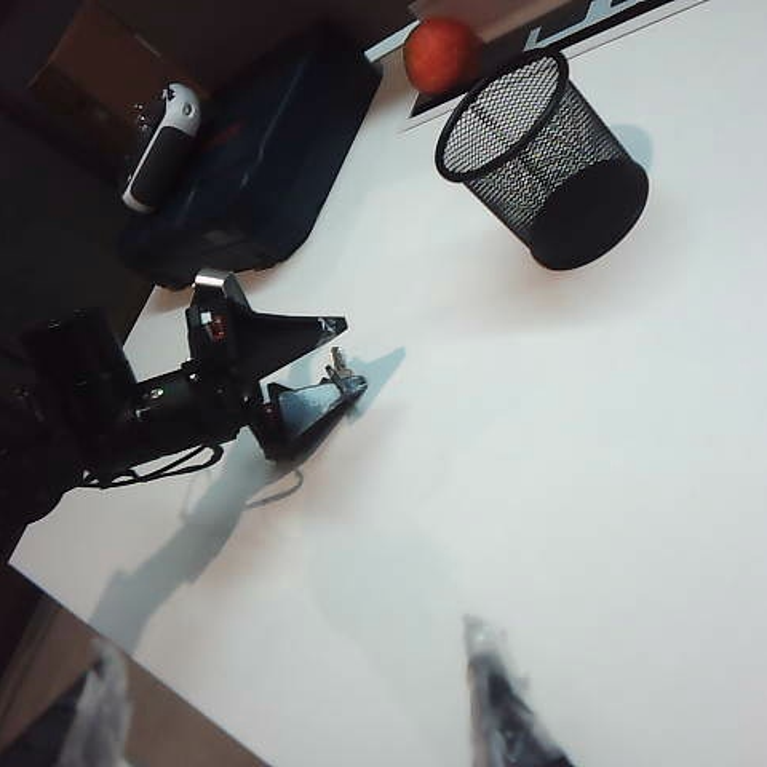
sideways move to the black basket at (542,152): right: 9.9 cm
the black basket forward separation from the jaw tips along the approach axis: 34.4 cm
